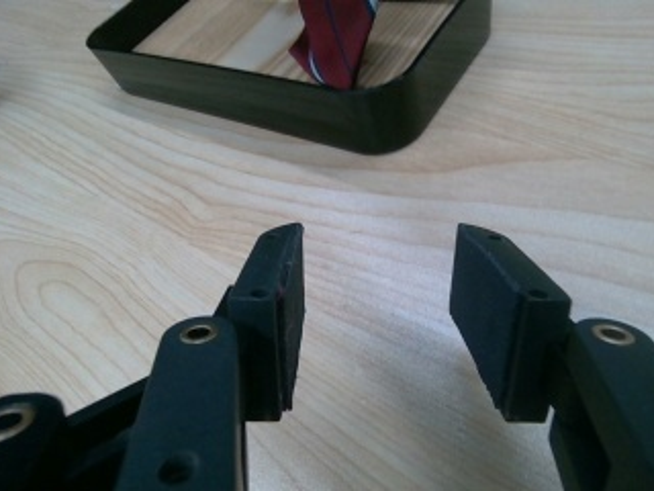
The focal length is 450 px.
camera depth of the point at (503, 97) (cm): 16.9
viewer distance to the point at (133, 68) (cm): 22.6
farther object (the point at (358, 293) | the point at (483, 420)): point at (358, 293)
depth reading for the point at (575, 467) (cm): 6.4
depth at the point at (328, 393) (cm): 12.4
